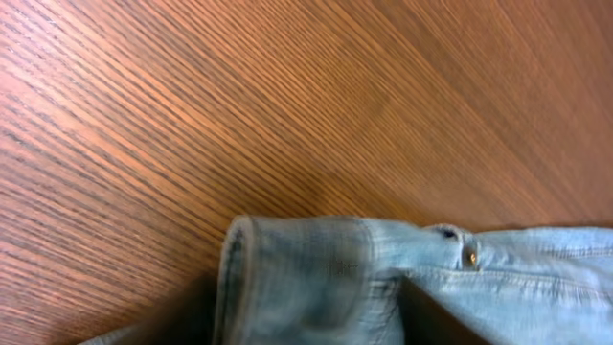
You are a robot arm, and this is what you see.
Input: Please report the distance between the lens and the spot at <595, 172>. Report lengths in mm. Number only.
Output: 251
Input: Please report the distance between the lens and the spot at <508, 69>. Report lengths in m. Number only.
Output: 0.197
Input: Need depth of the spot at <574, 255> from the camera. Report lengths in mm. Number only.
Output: 230
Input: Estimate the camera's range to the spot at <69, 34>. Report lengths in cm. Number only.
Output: 9.9
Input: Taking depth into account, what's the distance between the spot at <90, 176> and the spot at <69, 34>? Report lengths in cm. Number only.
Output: 4.6
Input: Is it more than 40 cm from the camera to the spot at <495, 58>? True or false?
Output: false
